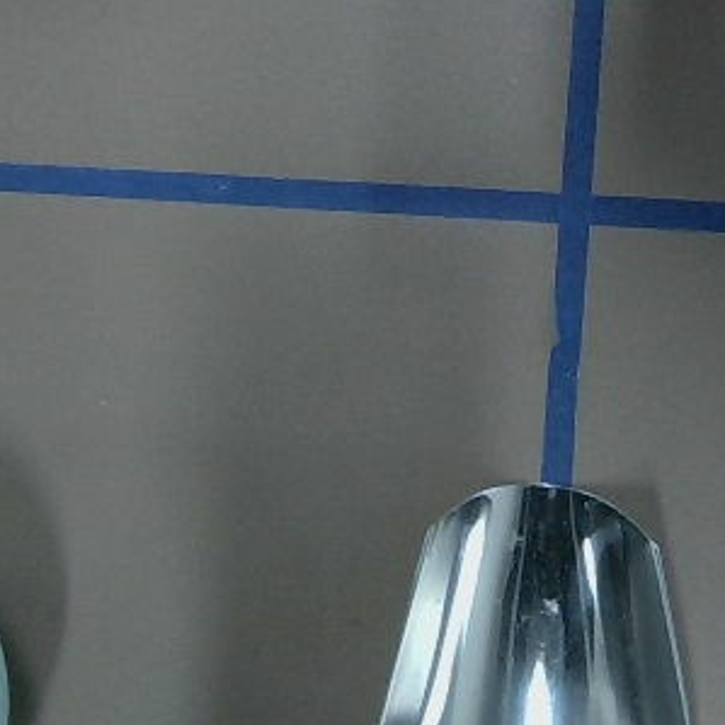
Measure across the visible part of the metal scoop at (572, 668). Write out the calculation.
Actual span: about 8.5 cm
Edge pixels: (396, 668), (677, 668)
Apparent span = 677 - 396 = 281 px
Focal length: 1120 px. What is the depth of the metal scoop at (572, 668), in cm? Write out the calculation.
Distance = focal length * actual span / apparent span = 1120 * 8.5 / 281 = 33.9 cm
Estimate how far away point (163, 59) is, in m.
0.386
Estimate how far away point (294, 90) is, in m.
0.381
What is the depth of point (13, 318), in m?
0.384
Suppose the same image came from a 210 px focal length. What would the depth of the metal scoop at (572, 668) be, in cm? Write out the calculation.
Distance = focal length * actual span / apparent span = 210 * 8.5 / 281 = 6.4 cm
